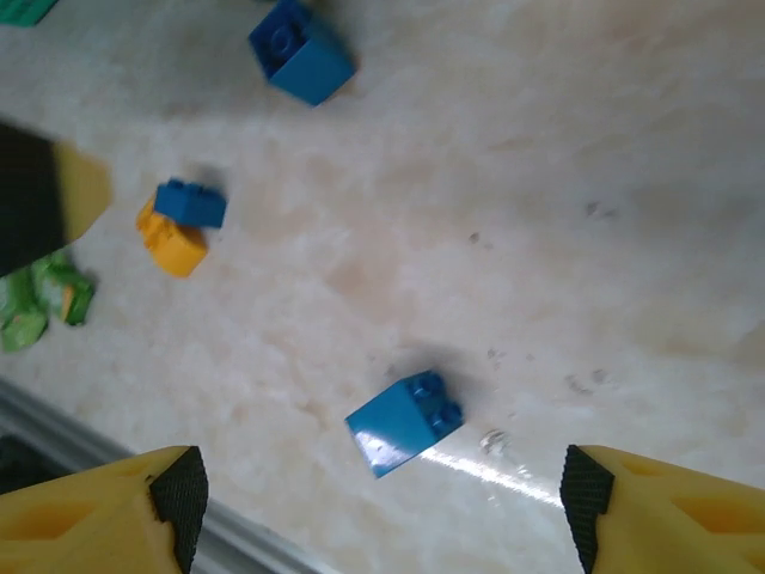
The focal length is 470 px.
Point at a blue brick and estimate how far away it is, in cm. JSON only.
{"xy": [412, 413], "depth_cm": 20.7}
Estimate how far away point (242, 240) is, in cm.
30.4
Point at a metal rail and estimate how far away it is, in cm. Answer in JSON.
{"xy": [234, 547], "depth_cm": 31.0}
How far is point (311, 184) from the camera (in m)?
0.28
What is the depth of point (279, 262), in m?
0.29
